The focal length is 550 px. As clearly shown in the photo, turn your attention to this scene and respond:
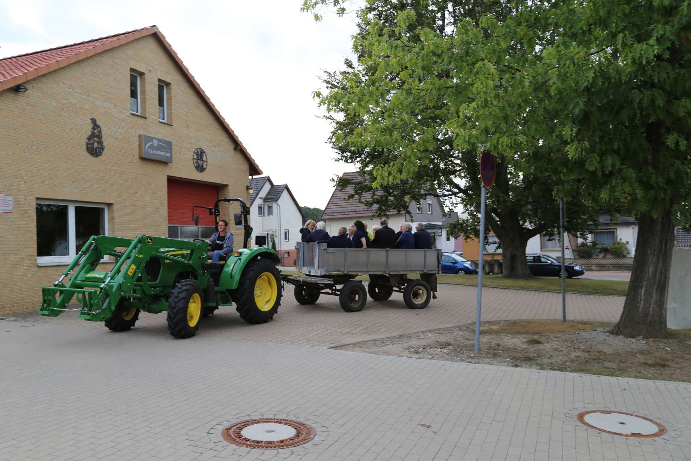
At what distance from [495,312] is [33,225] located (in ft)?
35.5

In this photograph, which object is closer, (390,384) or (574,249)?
(390,384)

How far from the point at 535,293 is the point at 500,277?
716 centimetres

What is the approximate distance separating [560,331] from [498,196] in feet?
44.1

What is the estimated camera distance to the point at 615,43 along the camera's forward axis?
23.1 ft

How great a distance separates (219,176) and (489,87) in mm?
12521

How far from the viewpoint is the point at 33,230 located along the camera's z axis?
1255 centimetres

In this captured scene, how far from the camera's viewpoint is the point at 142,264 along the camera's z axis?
8.61 meters

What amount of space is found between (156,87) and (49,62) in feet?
12.0

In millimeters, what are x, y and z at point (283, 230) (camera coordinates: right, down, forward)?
(-6374, 22, 56625)

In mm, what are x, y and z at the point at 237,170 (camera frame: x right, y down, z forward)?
(-3819, -2110, 19547)

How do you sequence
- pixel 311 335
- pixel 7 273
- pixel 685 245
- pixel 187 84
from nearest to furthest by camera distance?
pixel 311 335 < pixel 7 273 < pixel 187 84 < pixel 685 245

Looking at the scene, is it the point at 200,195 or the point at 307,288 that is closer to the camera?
the point at 307,288

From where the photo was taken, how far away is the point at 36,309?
12672mm

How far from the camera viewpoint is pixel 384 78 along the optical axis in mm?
10398

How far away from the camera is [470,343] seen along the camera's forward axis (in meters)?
8.65

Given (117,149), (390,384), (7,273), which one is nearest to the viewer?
(390,384)

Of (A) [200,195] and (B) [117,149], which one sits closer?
(B) [117,149]

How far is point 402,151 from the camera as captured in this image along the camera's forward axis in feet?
35.5

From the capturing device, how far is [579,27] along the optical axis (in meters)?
7.51

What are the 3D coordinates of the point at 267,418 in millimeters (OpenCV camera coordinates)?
(-708, 1696, 4988)

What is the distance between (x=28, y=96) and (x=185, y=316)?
24.6 feet

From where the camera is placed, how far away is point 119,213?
49.0 feet
